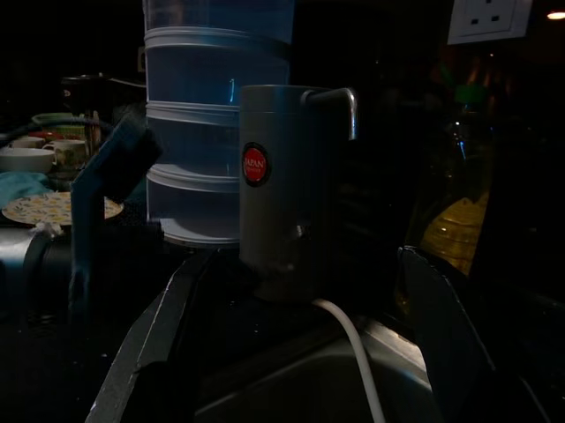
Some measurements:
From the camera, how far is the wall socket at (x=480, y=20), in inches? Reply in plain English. The distance from the camera to the wall socket at (x=480, y=20) is 15.1 in.
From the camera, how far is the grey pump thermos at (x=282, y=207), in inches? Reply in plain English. The distance from the camera to the grey pump thermos at (x=282, y=207) is 14.9 in.
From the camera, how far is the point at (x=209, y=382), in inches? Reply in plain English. The distance from the camera to the point at (x=209, y=382) is 12.3 in.
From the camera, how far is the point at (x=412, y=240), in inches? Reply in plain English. The distance from the camera to the point at (x=412, y=240) is 16.9 in.
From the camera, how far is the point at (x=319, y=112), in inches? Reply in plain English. The distance from the camera to the point at (x=319, y=112) is 13.9 in.
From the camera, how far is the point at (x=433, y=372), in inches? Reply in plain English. The distance from the camera to the point at (x=433, y=372) is 3.4 in.
